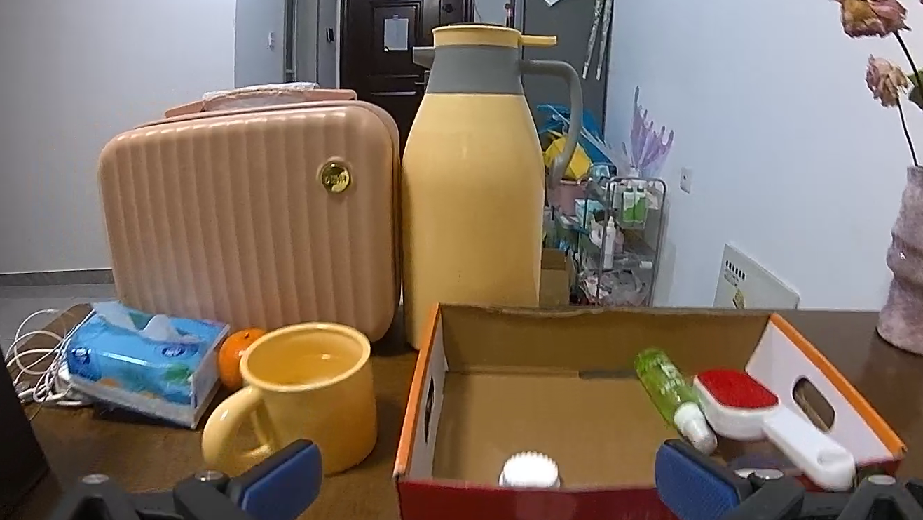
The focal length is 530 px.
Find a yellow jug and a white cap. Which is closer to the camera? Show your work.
Yellow jug: at (474, 156), depth ≈ 43.5 cm
White cap: at (528, 469), depth ≈ 33.6 cm
Depths: 33.6 < 43.5
Closer to the camera: white cap
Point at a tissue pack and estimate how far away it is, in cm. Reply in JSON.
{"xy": [127, 358], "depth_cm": 34.6}
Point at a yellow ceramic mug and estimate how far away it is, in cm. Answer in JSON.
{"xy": [303, 390], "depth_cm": 31.2}
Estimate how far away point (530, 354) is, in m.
0.471
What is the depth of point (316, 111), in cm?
40.3
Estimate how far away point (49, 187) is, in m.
2.259
